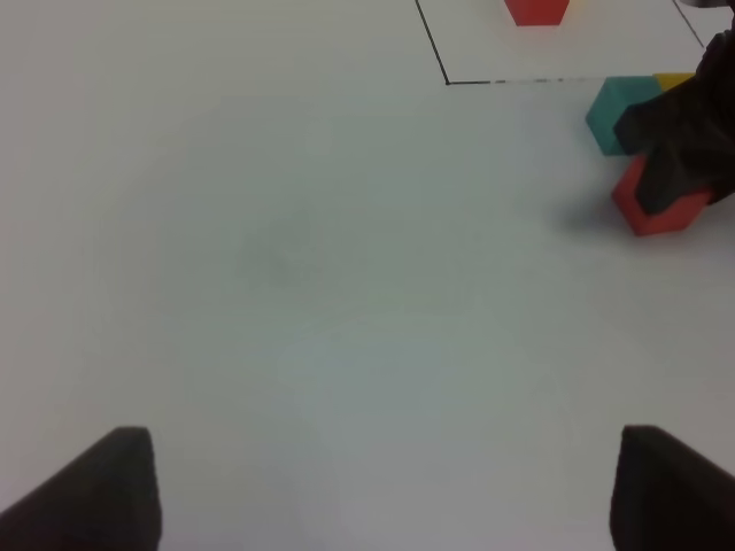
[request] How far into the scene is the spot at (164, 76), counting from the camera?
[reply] Maybe 45.6 cm.
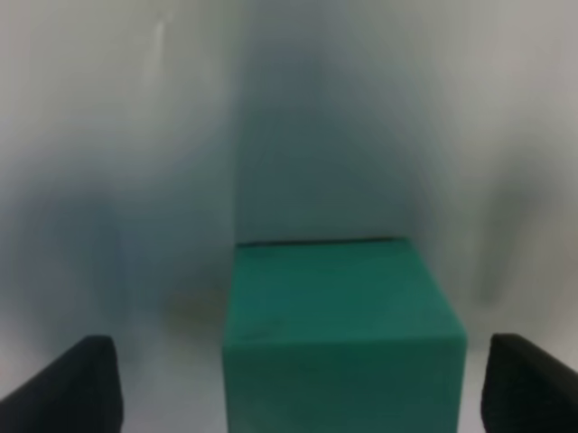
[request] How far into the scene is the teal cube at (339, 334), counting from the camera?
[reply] Maybe 9.4 cm.
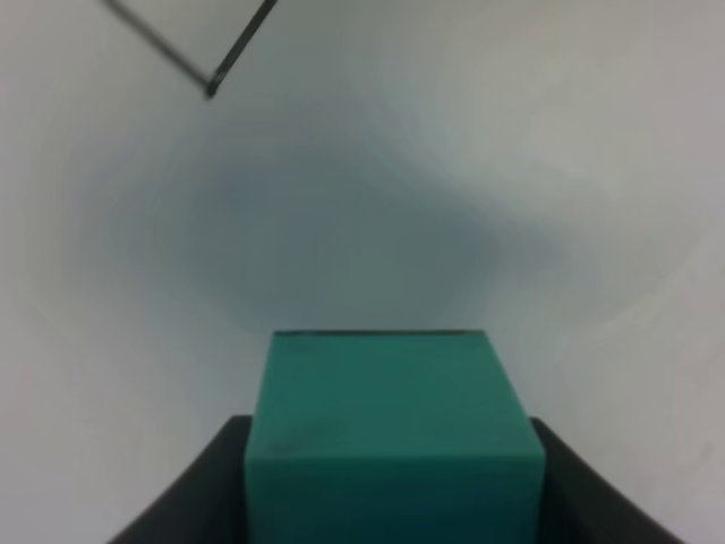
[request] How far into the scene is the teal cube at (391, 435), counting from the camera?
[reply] Maybe 10.0 cm.
